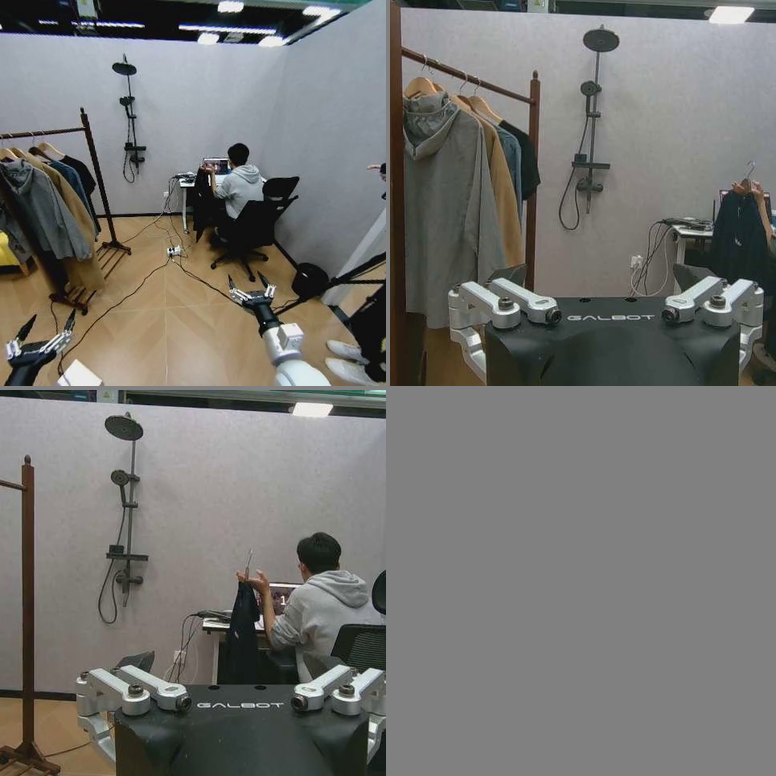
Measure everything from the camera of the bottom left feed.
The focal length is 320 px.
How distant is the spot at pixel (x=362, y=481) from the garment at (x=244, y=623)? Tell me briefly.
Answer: Best guess: 1.58 m.
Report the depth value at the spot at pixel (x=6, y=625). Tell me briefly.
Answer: About 2.44 m.
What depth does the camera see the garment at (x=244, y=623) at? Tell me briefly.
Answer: The camera is 1.36 m from the garment at (x=244, y=623).
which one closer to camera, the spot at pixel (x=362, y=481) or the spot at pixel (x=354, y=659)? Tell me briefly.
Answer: Going with the spot at pixel (x=354, y=659).
